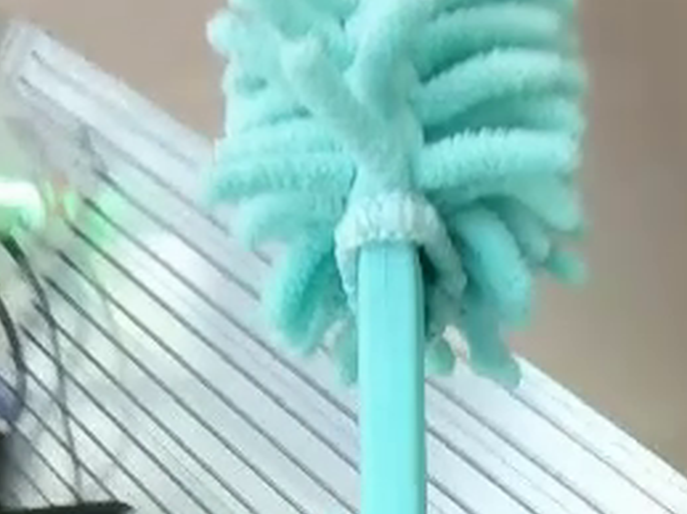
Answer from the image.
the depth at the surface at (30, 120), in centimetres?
95.6 centimetres.

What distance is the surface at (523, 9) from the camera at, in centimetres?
15.8 centimetres.

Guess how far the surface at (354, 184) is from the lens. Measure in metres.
0.143 metres.

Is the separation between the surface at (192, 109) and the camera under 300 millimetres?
No.

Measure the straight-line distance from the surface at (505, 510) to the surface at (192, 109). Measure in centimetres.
35.5 centimetres.

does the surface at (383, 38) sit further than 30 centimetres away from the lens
No.

